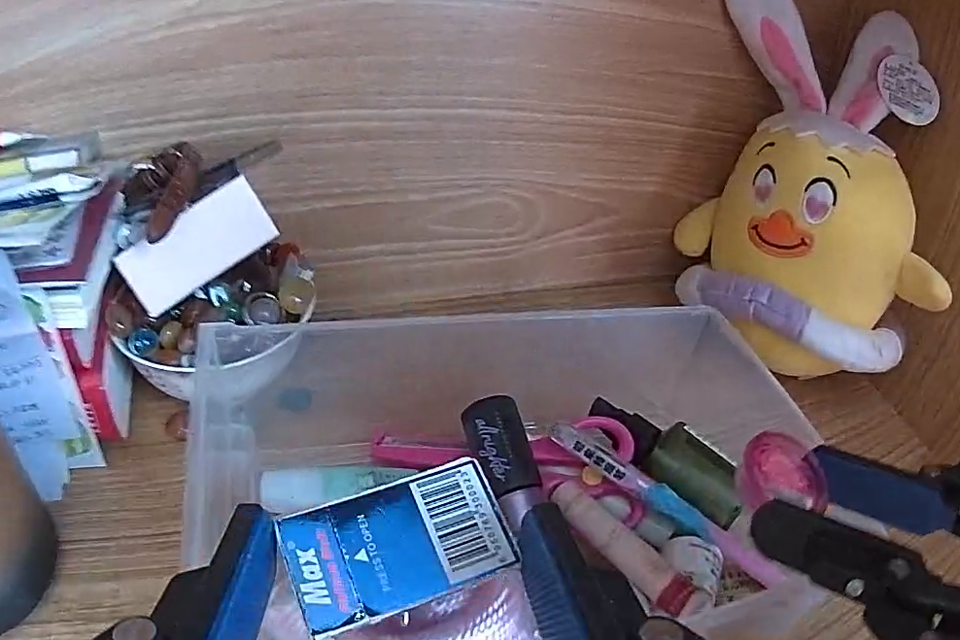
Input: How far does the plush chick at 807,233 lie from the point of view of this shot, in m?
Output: 0.294
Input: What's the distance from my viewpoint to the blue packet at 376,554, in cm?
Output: 11.6
